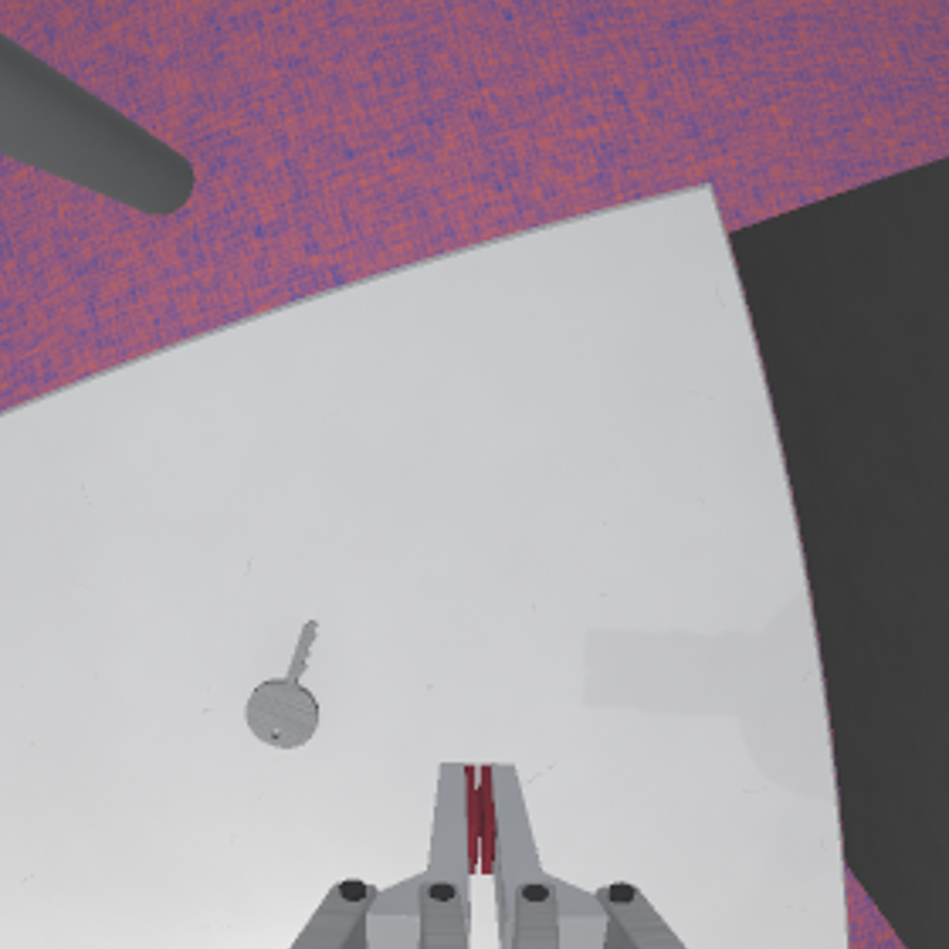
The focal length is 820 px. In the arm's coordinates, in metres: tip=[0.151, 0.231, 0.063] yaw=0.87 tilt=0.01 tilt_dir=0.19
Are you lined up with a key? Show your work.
Key: pixel (286, 703)
Going straight down, the gripper lands at: (464, 624)
Gap right in the image ≈ -0.065 m
Gap up in the image ≈ -0.034 m
Image right, in the arm's axes = (cos(yaw), sin(yaw)) = (cos(0.87), sin(0.87)) = (0.645, 0.764)
Image up, in the arm's axes = (-sin(yaw), cos(yaw)) = (-0.764, 0.645)
Move = gap right × image right + gap up × image up = -0.065 × (0.645, 0.764) + (-0.034) × (-0.764, 0.645) = (-0.016, -0.072) m
Goal = tip + move = (0.151, 0.231) + (-0.016, -0.072) = (0.135, 0.159) m
Distance to move = √((-0.016)² + (-0.072)²) = 0.074 m
Lined up (within 0.02 m)? 0.074 ≥ 0.02, so no
